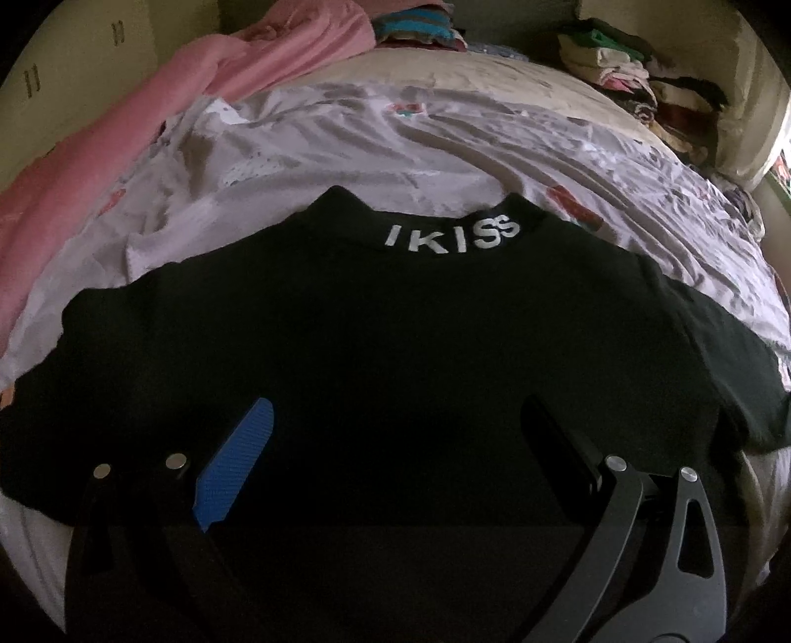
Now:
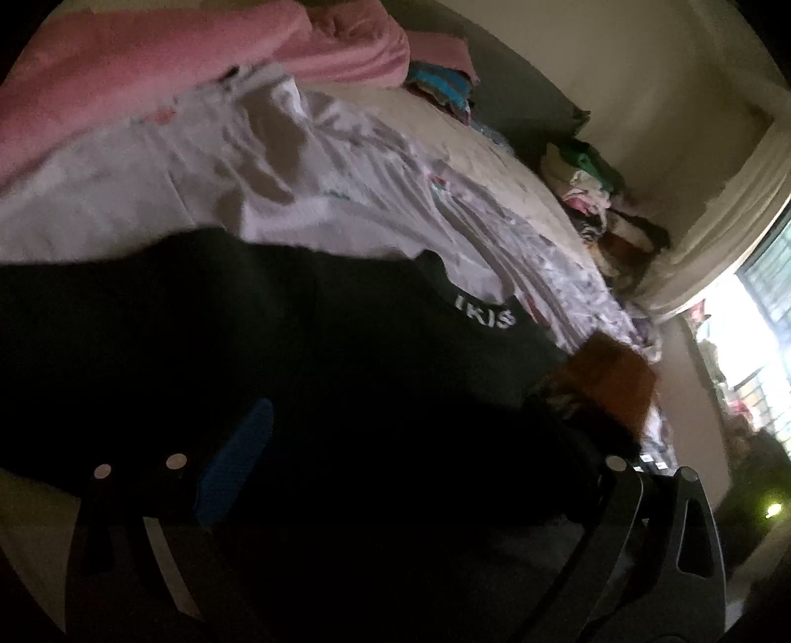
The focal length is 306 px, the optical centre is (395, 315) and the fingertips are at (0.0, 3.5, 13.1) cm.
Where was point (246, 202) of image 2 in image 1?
[129, 247]
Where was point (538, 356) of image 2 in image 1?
[576, 272]
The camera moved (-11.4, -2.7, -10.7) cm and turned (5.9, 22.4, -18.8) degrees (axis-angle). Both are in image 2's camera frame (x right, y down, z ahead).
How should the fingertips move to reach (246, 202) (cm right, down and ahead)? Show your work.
Same point in image 1: (129, 247)
Lens distortion: too large to triangulate
Depth ~ 19.3 cm
Right of the camera ~ -10.8 cm
Down from the camera ~ -8.2 cm
Offset = (right, down, depth) - fingertips = (-10.8, -8.2, 19.3) - (0.0, 3.5, 13.1) = (-10.8, -11.7, 6.2) cm
Would the fingertips close on that exact spot? no
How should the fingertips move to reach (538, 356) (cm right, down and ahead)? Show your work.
Same point in image 1: (576, 272)
Lens distortion: large, but it mostly cancels out here
With the camera's turn undone = (576, 272) rotated by (-5.9, -22.4, 18.8) degrees = (439, 342)
Parallax in x = 439 - 538 = -99 px
Pixels from centre = 439 - 395 = 44 px
Depth = (focal length * move right - pixels from centre * move ahead) / parallax = (306 * (-11.4) - 44 * (-10.7)) / (-99) = (-3488.4 - (-470.8)) / (-99) = -3017.6 / (-99) = 30.5 cm
Right of the camera ~ 15.6 cm
Down from the camera ~ 4.5 cm
Offset = (right, down, depth) - fingertips = (15.6, 4.5, 30.5) - (0.0, 3.5, 13.1) = (15.6, 1.0, 17.4) cm
Would the fingertips close on that exact spot? no
